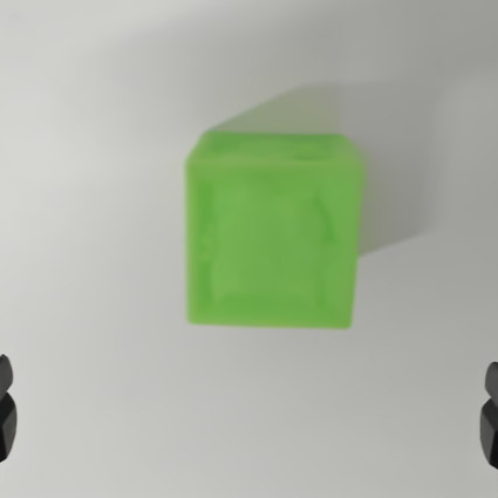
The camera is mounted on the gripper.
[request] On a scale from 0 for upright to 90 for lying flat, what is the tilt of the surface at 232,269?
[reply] 88°
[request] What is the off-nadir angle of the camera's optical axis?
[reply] 19°
